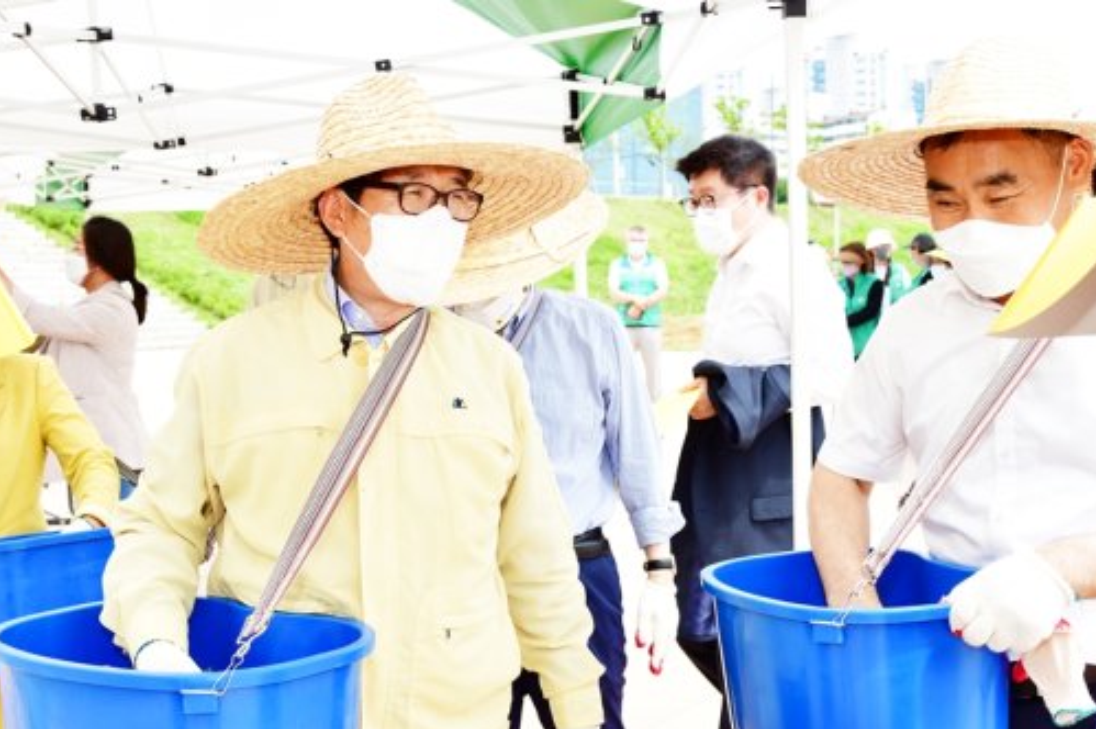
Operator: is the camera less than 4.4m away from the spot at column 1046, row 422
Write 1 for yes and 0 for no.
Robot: 1
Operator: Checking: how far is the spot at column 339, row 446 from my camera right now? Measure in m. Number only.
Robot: 2.07
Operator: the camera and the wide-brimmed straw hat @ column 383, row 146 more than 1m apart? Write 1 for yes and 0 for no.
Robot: 1
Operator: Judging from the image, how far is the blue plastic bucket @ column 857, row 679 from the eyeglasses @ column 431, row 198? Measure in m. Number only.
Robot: 0.74
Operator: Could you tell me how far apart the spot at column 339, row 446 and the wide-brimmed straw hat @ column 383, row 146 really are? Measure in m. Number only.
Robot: 0.36
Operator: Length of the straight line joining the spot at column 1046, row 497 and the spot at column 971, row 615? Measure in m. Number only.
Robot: 0.25
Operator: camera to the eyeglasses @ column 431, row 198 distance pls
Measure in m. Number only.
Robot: 2.26
